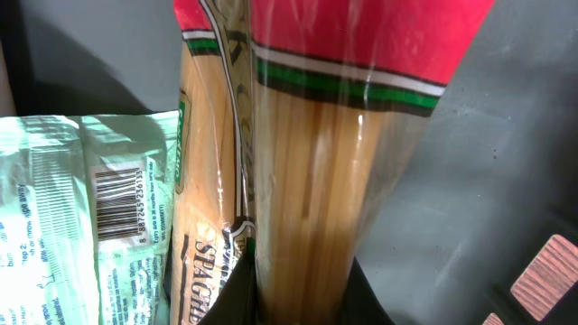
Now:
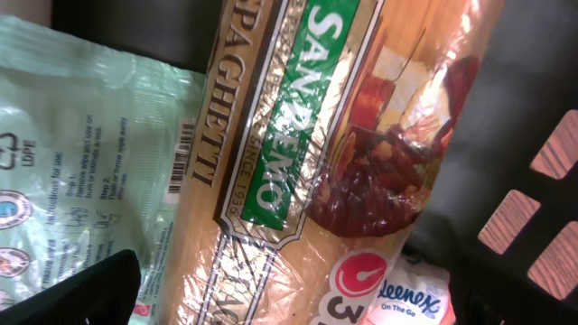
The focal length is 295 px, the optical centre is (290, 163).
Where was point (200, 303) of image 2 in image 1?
out of view
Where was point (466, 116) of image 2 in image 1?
[485, 137]
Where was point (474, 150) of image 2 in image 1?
[502, 178]
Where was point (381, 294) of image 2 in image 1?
out of view
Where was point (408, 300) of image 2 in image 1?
out of view
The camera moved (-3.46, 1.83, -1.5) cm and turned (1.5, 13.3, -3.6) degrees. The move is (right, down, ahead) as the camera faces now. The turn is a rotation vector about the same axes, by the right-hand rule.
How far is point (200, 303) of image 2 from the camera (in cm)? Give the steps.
In image 1: out of view, so can't triangulate
Depth ≈ 9.6 cm
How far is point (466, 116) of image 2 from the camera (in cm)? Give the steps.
In image 1: (485, 137)
Lens distortion: small
With the camera's turn undone = (485, 137) rotated by (-1.5, -13.3, 3.6) degrees = (399, 156)
Parallax in x = 399 - 466 = -67 px
Pixels from centre = 399 - 290 = 109 px
Depth = (focal length * move right - pixels from centre * move ahead) / parallax = (295 * (-3.46) - 109 * (-1.5)) / (-67) = (-1020.7 - (-163.5)) / (-67) = -857.2 / (-67) = 12.8 cm
